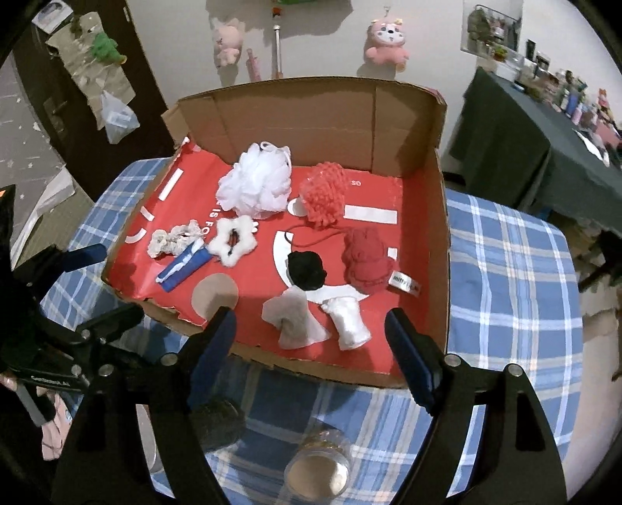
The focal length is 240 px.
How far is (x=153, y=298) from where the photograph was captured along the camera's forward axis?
24.5 centimetres

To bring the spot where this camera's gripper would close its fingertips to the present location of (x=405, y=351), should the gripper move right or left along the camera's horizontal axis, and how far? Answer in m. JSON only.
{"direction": "right", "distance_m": 0.038}

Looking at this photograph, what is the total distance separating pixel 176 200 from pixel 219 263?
12.8 cm

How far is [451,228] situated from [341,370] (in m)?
0.209

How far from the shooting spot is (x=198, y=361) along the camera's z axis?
7.1 centimetres

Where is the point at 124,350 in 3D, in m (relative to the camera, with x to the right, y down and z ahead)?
(-0.215, 0.120, 0.199)

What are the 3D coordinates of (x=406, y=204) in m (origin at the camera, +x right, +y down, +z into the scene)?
(0.121, -0.054, 0.279)

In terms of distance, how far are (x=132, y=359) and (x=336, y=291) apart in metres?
0.237

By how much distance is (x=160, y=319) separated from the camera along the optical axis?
0.646 feet

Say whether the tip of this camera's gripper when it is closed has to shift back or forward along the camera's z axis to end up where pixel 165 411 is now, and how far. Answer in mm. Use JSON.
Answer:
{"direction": "back", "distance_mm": 83}

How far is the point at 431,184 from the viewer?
227mm

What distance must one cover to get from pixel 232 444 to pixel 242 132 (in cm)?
38.2

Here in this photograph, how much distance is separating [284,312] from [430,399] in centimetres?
16.1

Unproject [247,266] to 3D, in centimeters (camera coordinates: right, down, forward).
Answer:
(-6.9, 2.1, 26.0)

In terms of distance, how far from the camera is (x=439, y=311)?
0.154 metres

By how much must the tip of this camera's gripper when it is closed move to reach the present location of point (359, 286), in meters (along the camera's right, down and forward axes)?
(0.046, -0.001, 0.089)

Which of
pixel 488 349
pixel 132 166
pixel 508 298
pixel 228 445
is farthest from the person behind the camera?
pixel 132 166

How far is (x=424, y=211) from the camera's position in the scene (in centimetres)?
24.0

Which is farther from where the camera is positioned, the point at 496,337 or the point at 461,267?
the point at 461,267

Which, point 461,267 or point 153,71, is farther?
point 153,71

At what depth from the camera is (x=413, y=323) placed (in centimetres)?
19.5

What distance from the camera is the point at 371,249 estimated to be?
22.0cm

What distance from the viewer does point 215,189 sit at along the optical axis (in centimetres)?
34.0

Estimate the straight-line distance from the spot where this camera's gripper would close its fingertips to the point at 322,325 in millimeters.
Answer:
96

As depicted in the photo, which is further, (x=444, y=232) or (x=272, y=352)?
(x=272, y=352)

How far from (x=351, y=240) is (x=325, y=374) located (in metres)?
0.133

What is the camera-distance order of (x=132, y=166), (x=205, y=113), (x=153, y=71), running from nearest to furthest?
(x=205, y=113)
(x=132, y=166)
(x=153, y=71)
